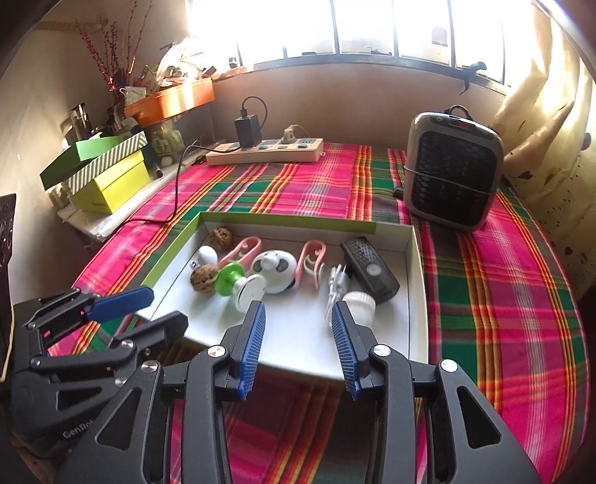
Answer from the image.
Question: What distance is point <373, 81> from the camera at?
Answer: 400 mm

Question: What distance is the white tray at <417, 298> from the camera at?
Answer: 158 mm

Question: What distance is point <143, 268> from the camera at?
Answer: 250 mm

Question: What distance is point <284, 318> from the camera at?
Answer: 186 mm

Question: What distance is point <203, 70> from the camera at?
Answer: 446 mm

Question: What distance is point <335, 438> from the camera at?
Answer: 113 mm

